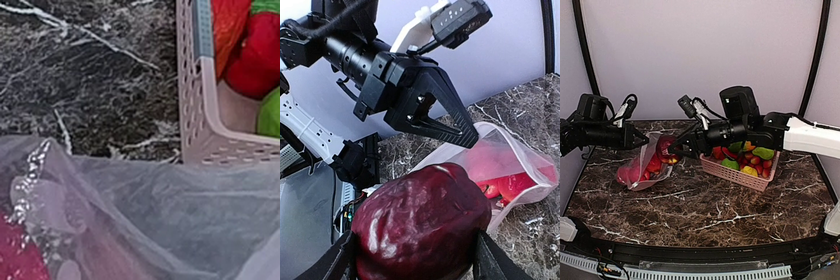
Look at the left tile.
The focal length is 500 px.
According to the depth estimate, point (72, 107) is 16.0 inches from the camera.
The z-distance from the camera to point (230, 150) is 14.5 inches.
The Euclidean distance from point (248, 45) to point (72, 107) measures 6.3 inches.
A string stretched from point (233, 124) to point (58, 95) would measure 6.3 inches.
